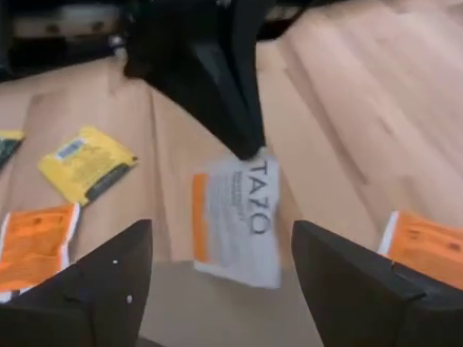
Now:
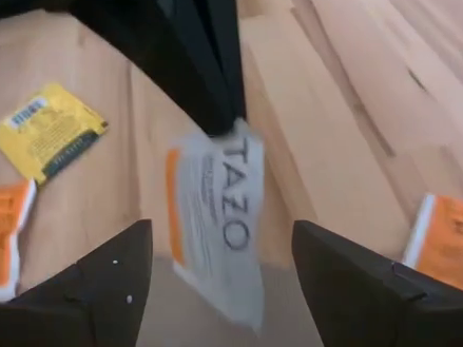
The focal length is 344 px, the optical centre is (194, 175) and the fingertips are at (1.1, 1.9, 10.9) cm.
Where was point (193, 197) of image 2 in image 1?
[223, 204]
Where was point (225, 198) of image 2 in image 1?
[251, 200]
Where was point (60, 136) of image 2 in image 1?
[98, 168]
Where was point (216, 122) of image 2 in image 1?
[245, 150]
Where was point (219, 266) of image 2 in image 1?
[246, 250]
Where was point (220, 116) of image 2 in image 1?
[248, 145]
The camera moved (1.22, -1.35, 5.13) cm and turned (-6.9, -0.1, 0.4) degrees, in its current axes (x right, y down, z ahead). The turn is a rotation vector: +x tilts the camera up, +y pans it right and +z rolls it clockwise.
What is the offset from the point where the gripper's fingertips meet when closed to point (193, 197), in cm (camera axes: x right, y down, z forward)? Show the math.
Same point in image 1: (223, 204)
Lens distortion: small
Corrected for the turn = (223, 204) rotated by (6.9, 0.1, -0.4) degrees = (224, 162)
Parallax in y = 162 - 197 = -35 px
Pixels from centre = 162 - 175 = -13 px
Depth = (focal length × move down - pixels from centre × move ahead) / parallax = (344 × (-1.35) - (-13) × 5.13) / (-35) = (-464.4 - (-66.69)) / (-35) = -397.71 / (-35) = 11.4 cm
Right of the camera = (x - centre x) × depth / focal length = (193 - 194) × 11.4 / 344 = 0.0 cm
Down from the camera = (y - centre y) × depth / focal length = (197 - 175) × 11.4 / 344 = 0.7 cm
Offset = (right, down, depth) - fingertips = (0.0, 0.7, 11.4) - (1.1, 1.9, 10.9) = (-1.1, -1.2, 0.5) cm
Between the fingers? maybe
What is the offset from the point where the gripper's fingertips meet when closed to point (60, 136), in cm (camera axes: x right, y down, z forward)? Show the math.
Same point in image 1: (98, 168)
Lens distortion: small
Corrected for the turn = (98, 168) rotated by (6.9, 0.1, -0.4) degrees = (98, 127)
Parallax in x = 98 - 60 = 38 px
Pixels from centre = 98 - 194 = -96 px
Depth = (focal length × move right - pixels from centre × move ahead) / parallax = (344 × 1.22 - (-96) × 5.13) / 38 = (419.68 - (-492.48)) / 38 = 912.16 / 38 = 24.0 cm
Right of the camera = (x - centre x) × depth / focal length = (60 - 194) × 24.0 / 344 = -9.3 cm
Down from the camera = (y - centre y) × depth / focal length = (136 - 175) × 24.0 / 344 = -2.7 cm
Offset = (right, down, depth) - fingertips = (-9.3, -2.7, 24.0) - (1.1, 1.9, 10.9) = (-10.4, -4.6, 13.1) cm
Between the fingers? no
